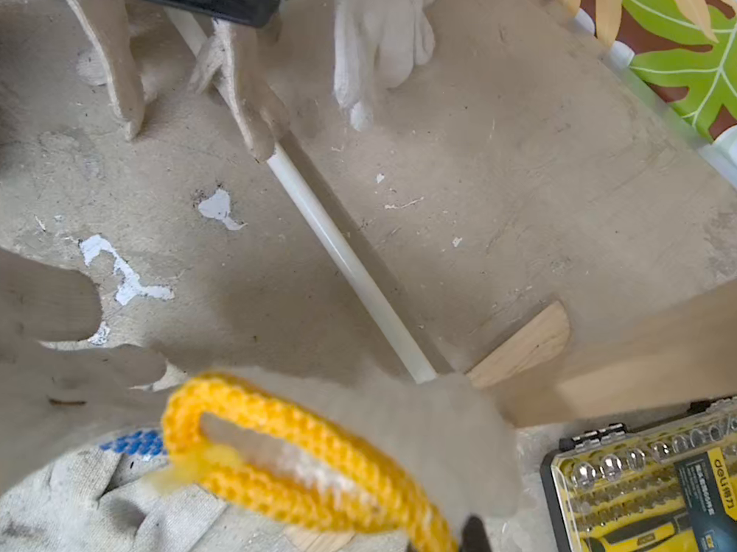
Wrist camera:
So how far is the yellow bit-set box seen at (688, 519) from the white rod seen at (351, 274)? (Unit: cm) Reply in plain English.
About 26.3 cm.
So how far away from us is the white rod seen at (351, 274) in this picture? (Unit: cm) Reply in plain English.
I'd say 33.7 cm.
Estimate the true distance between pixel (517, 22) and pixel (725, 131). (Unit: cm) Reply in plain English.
I'd say 22.2 cm.
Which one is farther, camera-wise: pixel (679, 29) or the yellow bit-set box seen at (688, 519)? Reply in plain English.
Pixel (679, 29) is more distant.
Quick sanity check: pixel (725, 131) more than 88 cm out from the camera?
No
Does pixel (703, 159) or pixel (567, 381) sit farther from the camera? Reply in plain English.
Pixel (703, 159), I'd say.
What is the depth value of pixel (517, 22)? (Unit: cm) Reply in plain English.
The camera is 42.0 cm from pixel (517, 22).
